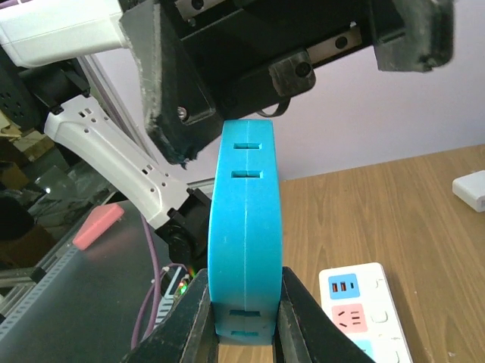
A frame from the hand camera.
For a two-finger grasp, how wide is the blue block @ (245, 268), in centimetres? Tell me briefly.
Best guess: 1.6cm.
Estimate the distance from the camera to the blue block @ (245, 268). Answer in centimetres. Tell me briefly.
Roughly 6.5cm from the viewpoint.
Estimate the physical length of the blue block @ (245, 268) from the picture. Answer in centimetres. Tell me briefly.
Approximately 6.8cm.
